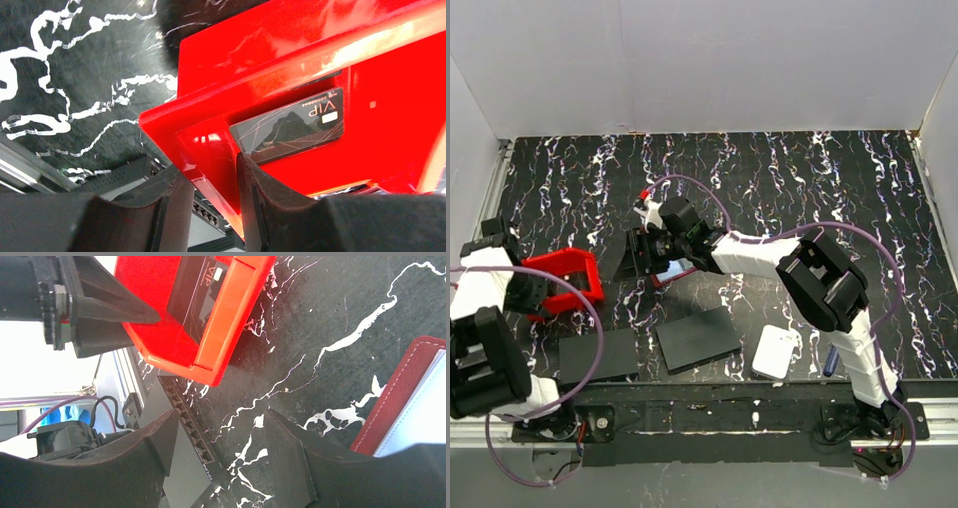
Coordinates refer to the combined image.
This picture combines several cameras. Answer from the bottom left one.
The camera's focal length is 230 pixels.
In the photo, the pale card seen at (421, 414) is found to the right of the gripper.
